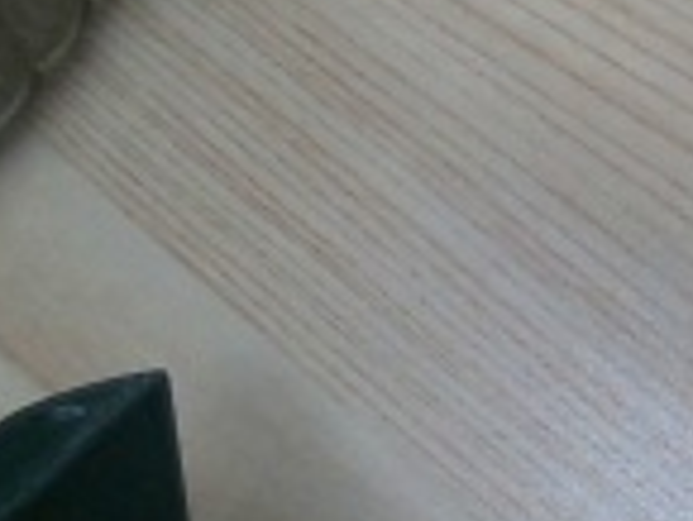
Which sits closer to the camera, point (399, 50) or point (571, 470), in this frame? Point (571, 470)
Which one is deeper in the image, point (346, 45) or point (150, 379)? Point (346, 45)
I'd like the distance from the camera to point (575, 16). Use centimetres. Approx. 12.7 cm
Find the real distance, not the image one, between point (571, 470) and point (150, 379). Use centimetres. Approx. 4.0 cm
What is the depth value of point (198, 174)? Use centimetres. Approx. 12.6 cm
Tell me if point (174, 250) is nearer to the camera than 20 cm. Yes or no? Yes
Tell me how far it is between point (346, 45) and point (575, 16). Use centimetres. Approx. 2.8 cm
